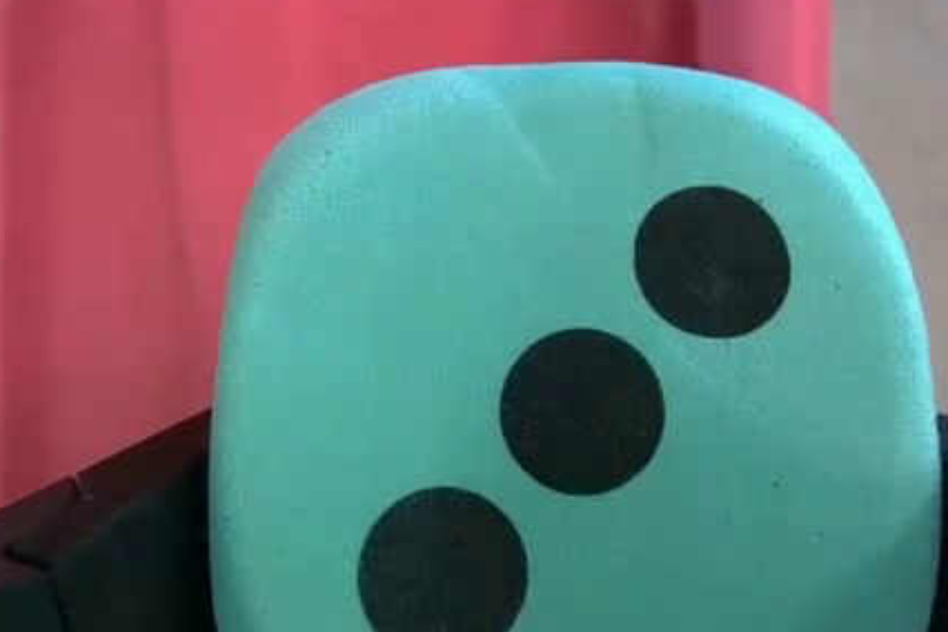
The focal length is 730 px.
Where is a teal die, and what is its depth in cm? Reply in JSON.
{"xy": [575, 437], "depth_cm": 7.5}
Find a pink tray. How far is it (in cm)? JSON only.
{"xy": [65, 56], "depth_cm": 17.7}
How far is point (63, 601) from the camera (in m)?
0.06
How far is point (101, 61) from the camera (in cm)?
17.8
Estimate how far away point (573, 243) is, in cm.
7.7
